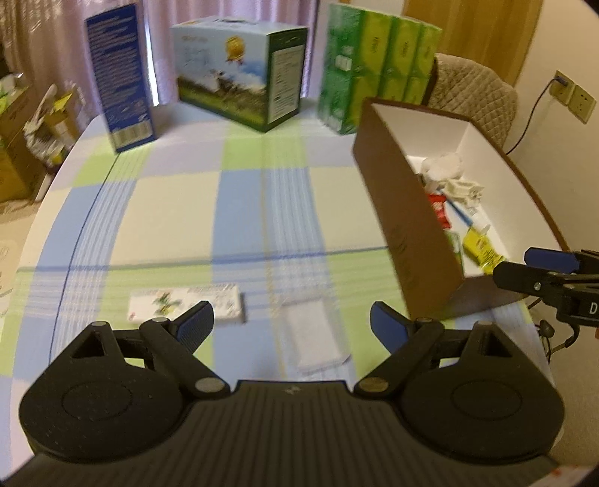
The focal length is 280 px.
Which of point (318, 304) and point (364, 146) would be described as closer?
point (318, 304)

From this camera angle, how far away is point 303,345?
0.932ft

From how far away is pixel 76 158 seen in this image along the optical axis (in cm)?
44.1

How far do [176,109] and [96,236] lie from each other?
1.232 ft

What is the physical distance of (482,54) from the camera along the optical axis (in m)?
0.542

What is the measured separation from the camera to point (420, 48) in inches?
17.31

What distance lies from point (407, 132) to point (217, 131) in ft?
1.211

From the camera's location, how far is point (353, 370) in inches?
10.58

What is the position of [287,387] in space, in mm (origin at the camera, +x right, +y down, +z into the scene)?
(-1, 36, 60)

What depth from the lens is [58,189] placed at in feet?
1.263

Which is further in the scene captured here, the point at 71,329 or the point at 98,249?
the point at 98,249

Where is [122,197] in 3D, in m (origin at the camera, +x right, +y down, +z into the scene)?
(-0.276, -0.065, 0.389)

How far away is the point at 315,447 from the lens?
0.137 ft

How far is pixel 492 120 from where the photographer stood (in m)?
0.665

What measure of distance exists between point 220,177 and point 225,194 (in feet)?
0.140

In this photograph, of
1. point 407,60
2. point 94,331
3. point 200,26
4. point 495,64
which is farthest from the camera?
point 495,64

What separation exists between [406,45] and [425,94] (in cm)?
21.7

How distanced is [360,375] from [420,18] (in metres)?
0.752

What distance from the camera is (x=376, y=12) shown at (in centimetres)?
34.7

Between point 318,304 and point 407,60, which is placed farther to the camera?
point 407,60

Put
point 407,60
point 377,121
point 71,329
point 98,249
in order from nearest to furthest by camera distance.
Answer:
point 71,329
point 98,249
point 377,121
point 407,60

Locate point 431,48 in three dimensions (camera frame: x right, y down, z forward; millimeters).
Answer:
(301, -412, 449)

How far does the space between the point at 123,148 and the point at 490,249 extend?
675mm
